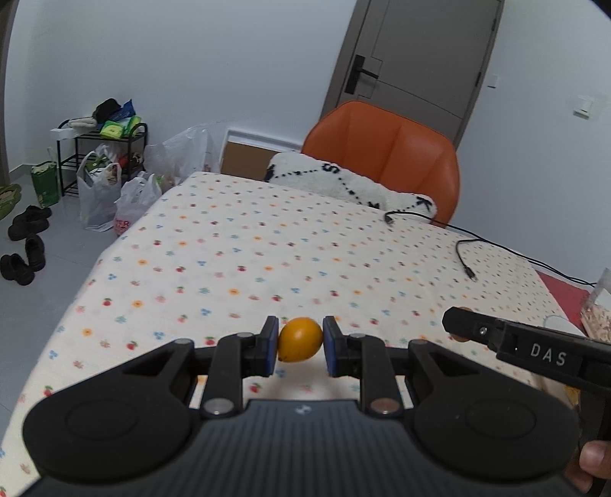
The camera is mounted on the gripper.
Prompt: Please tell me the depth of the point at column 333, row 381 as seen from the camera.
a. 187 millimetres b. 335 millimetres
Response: a. 187 millimetres

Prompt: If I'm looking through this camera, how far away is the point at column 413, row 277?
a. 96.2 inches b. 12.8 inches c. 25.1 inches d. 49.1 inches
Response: b. 12.8 inches

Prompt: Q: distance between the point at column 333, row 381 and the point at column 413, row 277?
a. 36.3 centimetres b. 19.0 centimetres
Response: b. 19.0 centimetres

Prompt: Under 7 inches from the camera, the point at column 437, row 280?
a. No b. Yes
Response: a. No

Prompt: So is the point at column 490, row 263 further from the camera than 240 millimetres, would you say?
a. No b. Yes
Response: b. Yes

